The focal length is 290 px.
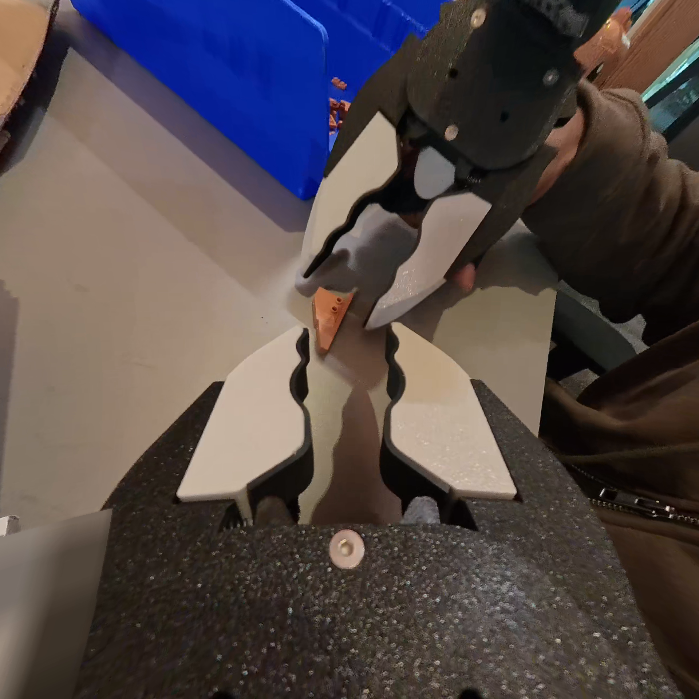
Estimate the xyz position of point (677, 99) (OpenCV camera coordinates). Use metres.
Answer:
(1.220, -0.927, 1.090)

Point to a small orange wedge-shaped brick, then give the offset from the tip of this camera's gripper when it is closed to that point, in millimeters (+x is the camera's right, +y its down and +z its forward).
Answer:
(328, 317), offset (-12, -11, 38)

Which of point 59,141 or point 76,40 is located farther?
point 76,40

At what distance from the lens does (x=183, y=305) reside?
0.166 m

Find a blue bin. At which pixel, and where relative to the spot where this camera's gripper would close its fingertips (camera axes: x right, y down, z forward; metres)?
[226, 75], offset (-0.080, -0.172, 0.051)

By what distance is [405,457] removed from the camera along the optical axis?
6.9 centimetres

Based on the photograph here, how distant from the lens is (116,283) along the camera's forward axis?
0.523ft

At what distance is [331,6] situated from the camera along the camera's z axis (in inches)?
11.69

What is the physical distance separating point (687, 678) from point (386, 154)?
29.0 centimetres

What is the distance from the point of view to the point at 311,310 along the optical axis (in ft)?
0.626

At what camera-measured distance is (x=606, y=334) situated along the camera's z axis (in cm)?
43.1

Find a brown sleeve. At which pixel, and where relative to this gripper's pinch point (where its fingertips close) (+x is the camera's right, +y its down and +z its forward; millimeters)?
(605,226), offset (201, -86, 85)

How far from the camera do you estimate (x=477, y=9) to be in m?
0.126

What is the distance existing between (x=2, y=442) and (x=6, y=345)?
0.045 meters

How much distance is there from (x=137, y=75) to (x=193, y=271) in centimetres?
20.3

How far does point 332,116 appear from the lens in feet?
0.944

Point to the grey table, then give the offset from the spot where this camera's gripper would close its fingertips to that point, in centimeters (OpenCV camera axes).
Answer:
(132, 302), offset (-11.6, -1.6, 1.3)

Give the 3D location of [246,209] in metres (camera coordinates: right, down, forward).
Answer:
(-0.074, -0.101, 0.212)

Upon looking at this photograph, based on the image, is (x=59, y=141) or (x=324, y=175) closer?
(x=324, y=175)

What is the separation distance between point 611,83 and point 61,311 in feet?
6.145

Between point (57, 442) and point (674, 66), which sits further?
point (674, 66)
